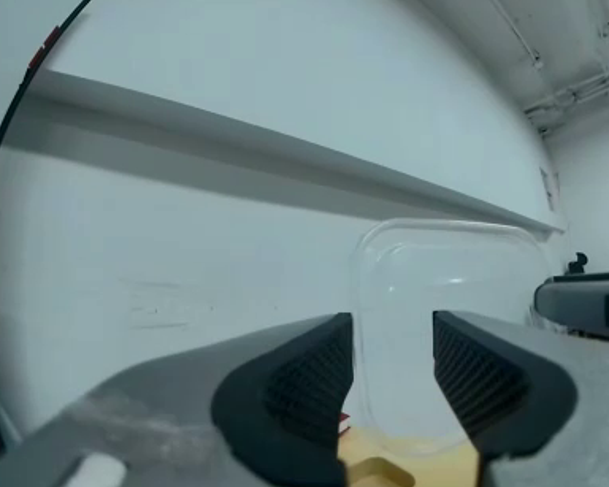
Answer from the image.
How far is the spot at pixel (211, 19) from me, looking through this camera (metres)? Looks like 0.529 m.
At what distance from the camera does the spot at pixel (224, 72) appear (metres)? Depth: 0.547 m.
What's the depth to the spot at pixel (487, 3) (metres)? Maybe 0.852 m.
